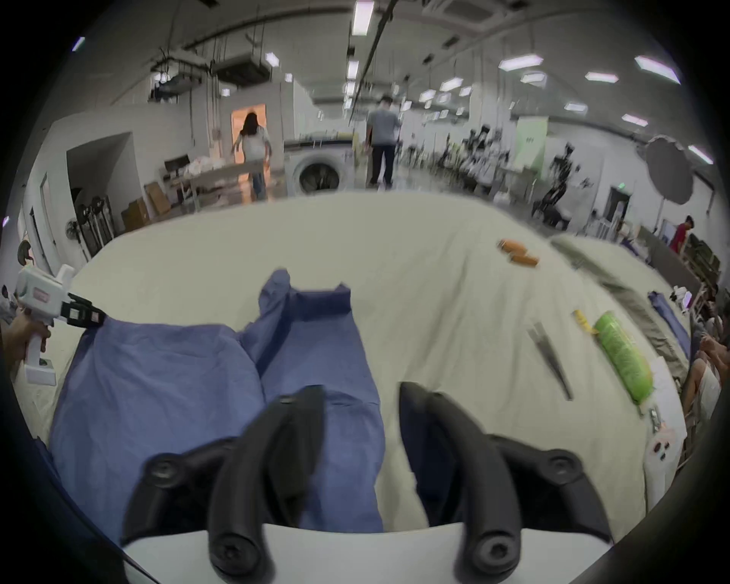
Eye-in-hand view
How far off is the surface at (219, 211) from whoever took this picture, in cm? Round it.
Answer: 69 centimeters.
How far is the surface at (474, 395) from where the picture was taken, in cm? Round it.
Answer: 17 centimeters.
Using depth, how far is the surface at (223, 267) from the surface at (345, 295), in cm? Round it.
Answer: 27 centimeters.
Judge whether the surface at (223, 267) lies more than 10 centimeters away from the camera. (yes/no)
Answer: Yes.
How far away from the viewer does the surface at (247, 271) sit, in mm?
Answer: 335 millimeters.
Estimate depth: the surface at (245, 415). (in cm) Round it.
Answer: 11 centimeters.
